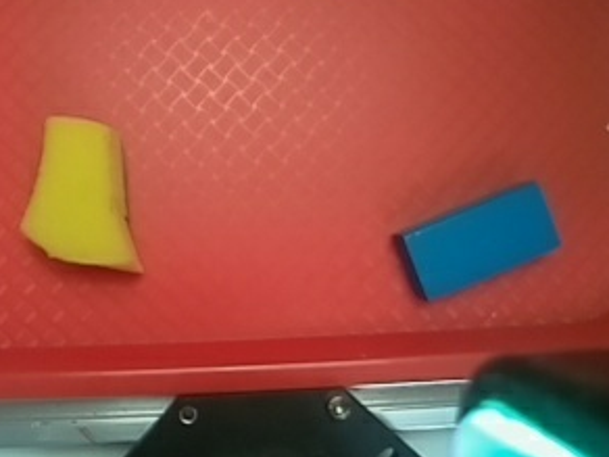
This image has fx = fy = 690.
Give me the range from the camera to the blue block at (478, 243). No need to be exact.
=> 12 inches
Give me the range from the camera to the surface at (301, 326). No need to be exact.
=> 12 inches
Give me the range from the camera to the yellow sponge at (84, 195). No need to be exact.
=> 11 inches
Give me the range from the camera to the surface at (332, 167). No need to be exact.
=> 12 inches
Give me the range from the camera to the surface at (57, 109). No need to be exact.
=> 12 inches
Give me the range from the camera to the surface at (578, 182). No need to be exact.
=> 13 inches
